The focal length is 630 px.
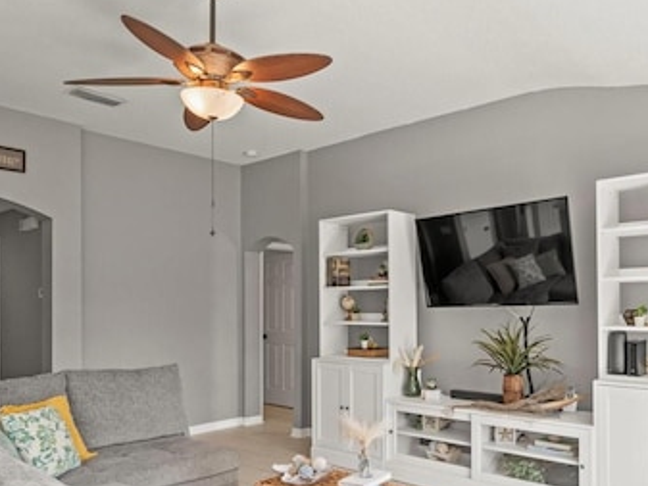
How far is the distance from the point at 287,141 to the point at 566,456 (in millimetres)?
3670

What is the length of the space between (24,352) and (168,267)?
1.56m

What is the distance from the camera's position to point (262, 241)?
21.8ft

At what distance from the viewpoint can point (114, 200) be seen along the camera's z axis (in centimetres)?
592

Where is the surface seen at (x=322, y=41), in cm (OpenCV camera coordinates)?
(0, -115, 374)

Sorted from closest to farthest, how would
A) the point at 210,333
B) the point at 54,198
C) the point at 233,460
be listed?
1. the point at 233,460
2. the point at 54,198
3. the point at 210,333

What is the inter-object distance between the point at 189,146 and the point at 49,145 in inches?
50.2

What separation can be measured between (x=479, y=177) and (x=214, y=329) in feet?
10.5

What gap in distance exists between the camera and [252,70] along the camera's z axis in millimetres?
2846

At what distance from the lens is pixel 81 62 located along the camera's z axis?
4.18 m

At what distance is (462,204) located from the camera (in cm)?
492

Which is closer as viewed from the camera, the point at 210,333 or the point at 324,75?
the point at 324,75

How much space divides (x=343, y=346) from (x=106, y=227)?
7.82ft

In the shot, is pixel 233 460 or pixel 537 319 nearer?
pixel 233 460

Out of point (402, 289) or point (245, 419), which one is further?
point (245, 419)

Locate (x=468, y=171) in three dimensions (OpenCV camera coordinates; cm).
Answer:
(114, -55, 490)

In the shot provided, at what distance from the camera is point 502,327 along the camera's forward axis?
454cm

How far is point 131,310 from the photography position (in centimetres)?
594

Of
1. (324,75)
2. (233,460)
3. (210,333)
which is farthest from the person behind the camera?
(210,333)

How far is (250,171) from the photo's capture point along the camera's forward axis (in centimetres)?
680

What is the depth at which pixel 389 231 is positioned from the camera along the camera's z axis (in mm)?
4988

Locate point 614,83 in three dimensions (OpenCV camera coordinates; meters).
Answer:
(1.89, -1.03, 4.01)

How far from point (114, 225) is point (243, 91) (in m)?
3.26
